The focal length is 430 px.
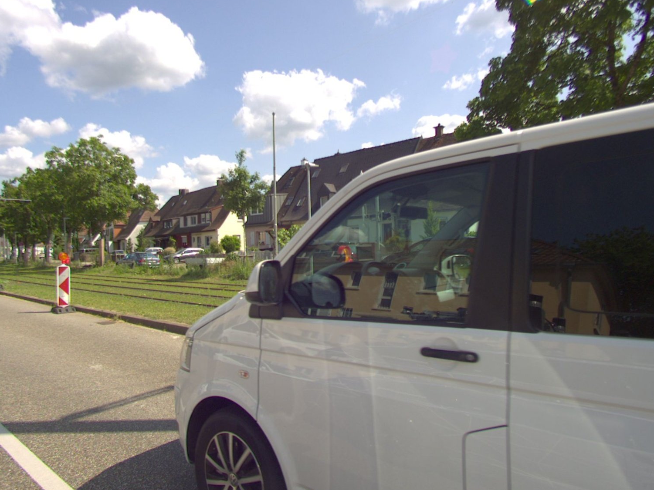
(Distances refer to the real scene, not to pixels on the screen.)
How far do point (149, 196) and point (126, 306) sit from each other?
27884mm

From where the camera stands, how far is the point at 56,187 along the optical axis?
136 ft

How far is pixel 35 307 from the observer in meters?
12.1

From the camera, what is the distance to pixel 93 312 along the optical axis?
34.0ft

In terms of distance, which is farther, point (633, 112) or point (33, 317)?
point (33, 317)

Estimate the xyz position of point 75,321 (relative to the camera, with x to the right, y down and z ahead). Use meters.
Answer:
(-5.72, 1.70, 9.46)

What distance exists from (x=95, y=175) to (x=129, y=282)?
14.4 meters

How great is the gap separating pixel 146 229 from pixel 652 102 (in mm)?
69457

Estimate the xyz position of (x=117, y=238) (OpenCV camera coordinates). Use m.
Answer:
(-36.97, -1.17, 74.00)

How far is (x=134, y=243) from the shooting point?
68914mm

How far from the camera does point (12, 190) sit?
55585 mm

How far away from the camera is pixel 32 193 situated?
49612 millimetres

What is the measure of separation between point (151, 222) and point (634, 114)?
66.4 meters

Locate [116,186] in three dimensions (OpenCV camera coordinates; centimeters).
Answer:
(-1739, -467, 3476)

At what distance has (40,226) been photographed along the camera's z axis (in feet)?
175

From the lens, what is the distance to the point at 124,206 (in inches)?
1316

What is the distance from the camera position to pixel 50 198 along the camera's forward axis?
42415mm

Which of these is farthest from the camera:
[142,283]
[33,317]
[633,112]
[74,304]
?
[142,283]

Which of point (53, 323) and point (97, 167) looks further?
point (97, 167)

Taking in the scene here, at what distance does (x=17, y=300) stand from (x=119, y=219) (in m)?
20.4

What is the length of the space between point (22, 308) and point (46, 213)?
1820 inches

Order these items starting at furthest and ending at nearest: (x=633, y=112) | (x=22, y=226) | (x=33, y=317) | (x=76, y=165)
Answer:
(x=22, y=226) → (x=76, y=165) → (x=33, y=317) → (x=633, y=112)

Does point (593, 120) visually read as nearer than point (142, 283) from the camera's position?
Yes
